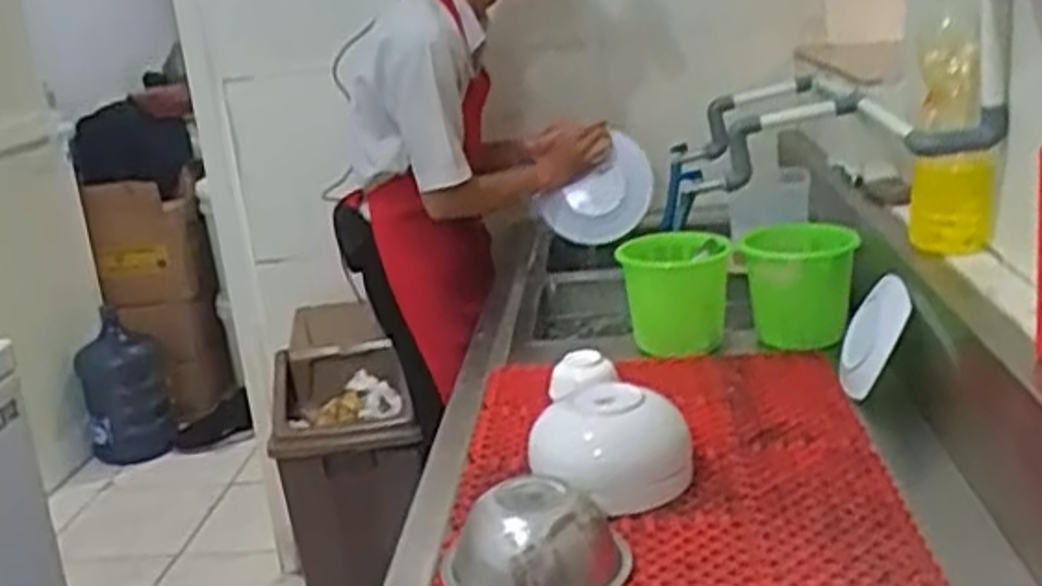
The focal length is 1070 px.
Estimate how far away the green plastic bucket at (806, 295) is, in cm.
150.3
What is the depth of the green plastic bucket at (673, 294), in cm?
152.3
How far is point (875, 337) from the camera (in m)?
1.296
